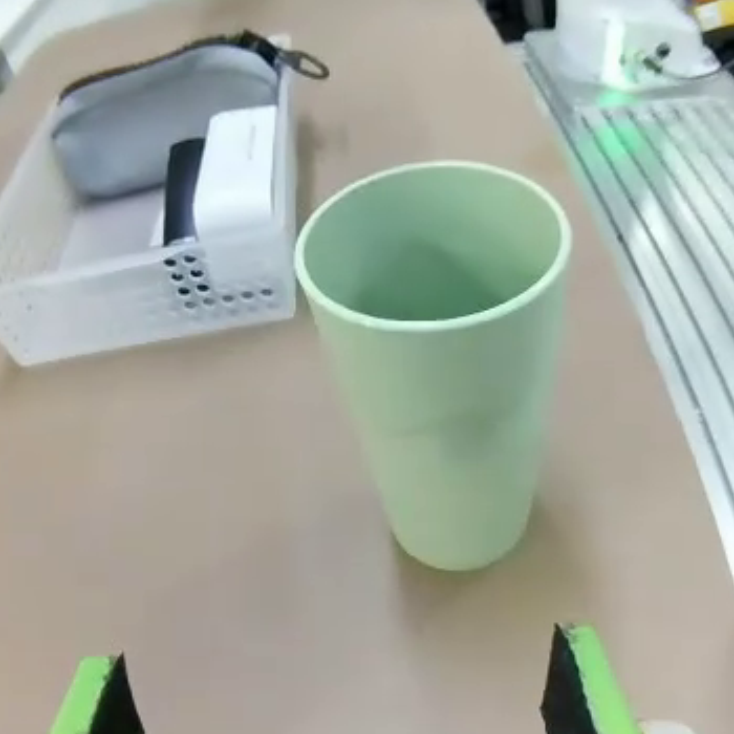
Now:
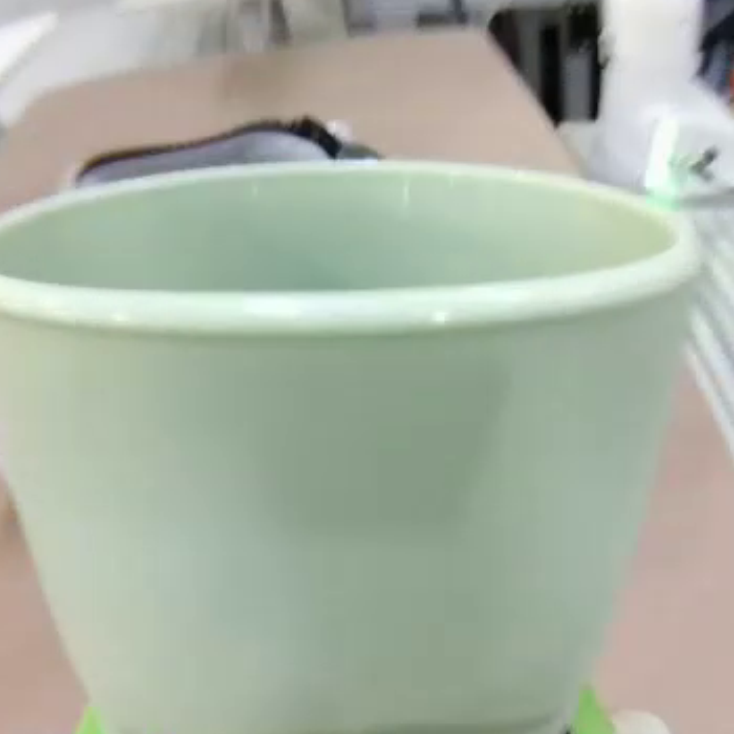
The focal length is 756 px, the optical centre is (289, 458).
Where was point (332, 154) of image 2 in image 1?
[269, 60]
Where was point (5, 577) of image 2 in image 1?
[1, 421]
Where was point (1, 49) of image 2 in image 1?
[5, 5]
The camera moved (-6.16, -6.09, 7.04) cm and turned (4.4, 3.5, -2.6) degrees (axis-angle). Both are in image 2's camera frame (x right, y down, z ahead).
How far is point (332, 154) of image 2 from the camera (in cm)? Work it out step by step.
In image 1: (269, 60)
Lens distortion: too large to triangulate
Estimated depth ≈ 46.6 cm
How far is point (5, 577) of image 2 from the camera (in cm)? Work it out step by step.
In image 1: (1, 421)
Lens distortion: too large to triangulate
Estimated depth ≈ 38.4 cm
